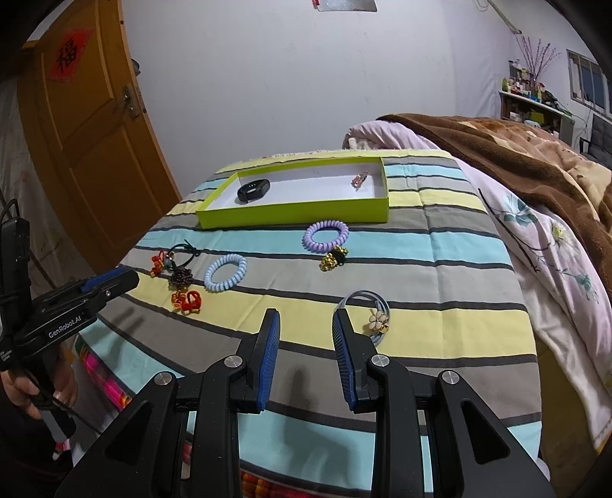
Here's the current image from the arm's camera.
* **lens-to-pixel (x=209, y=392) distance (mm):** 61
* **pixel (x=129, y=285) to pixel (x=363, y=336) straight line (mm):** 206
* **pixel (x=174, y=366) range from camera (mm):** 173
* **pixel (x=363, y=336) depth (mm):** 95
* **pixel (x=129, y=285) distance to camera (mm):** 175
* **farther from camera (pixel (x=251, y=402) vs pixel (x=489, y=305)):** pixel (x=489, y=305)
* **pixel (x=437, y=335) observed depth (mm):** 154
